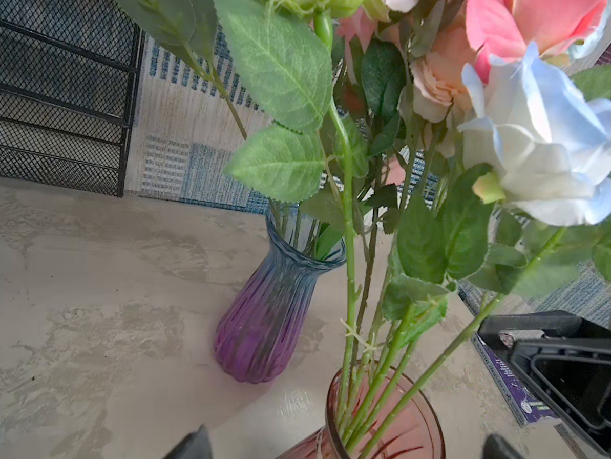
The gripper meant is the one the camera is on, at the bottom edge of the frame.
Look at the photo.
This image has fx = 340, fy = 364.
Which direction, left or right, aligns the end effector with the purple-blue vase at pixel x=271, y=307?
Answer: Left
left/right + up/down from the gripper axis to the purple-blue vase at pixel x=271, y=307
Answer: 0.081 m left and 0.136 m down
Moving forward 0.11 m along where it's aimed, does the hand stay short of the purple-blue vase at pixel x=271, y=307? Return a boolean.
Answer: True
